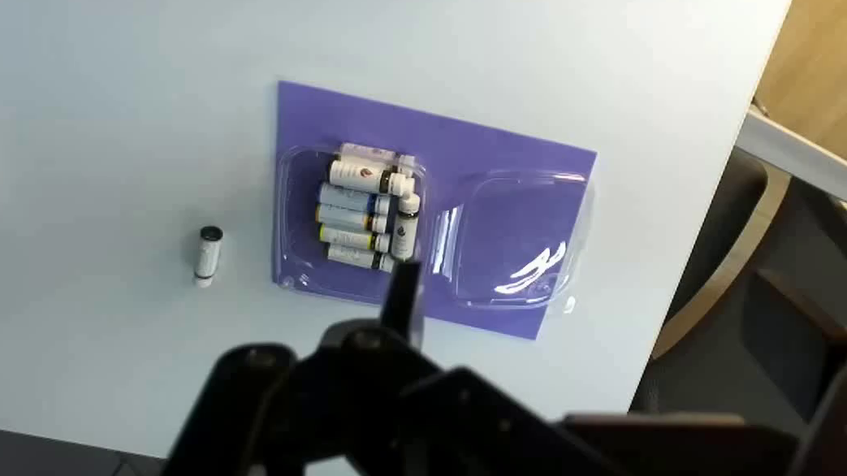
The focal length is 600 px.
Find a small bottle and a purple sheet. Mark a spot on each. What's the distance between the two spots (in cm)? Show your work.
Small bottle: pixel (331, 215), depth ≈ 63.4 cm
Purple sheet: pixel (501, 207), depth ≈ 64.2 cm
Offset in the image plane ≈ 18.1 cm
Depth offset = 64.2 - 63.4 = 0.8 cm
Total distance = √(offset in the image plane² + depth offset²) = √(18.1² + 0.8²) = 18.1 cm
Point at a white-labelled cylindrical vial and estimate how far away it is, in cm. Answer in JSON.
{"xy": [209, 252], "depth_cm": 69.8}
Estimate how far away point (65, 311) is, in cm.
77.4
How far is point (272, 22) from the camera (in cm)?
55.9
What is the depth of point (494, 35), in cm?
54.9
